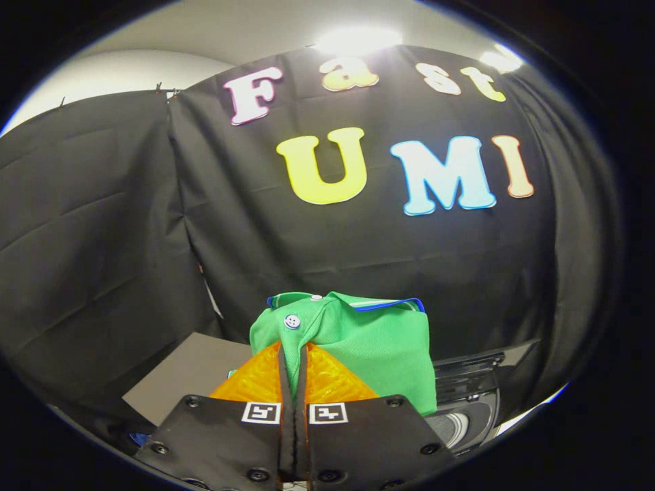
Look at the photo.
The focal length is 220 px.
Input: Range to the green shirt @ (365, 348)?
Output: 13.0 centimeters
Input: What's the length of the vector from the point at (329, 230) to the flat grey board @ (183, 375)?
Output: 70.0 centimeters
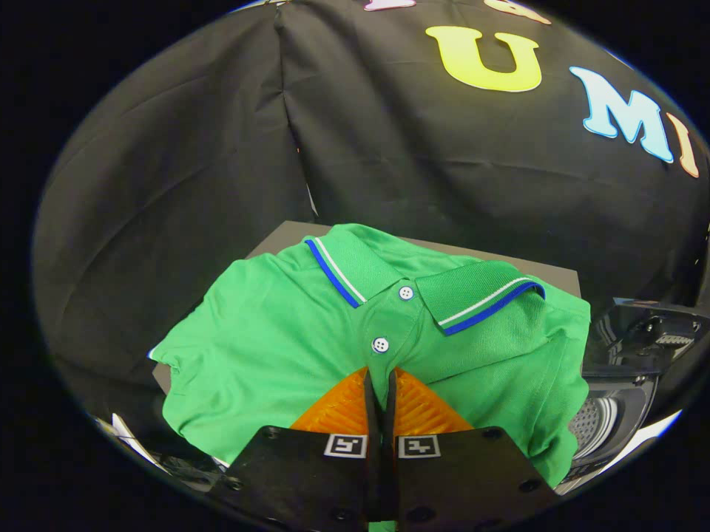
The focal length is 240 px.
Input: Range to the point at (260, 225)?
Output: 68.9 centimeters
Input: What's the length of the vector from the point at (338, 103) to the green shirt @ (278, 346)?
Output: 69.3 centimeters
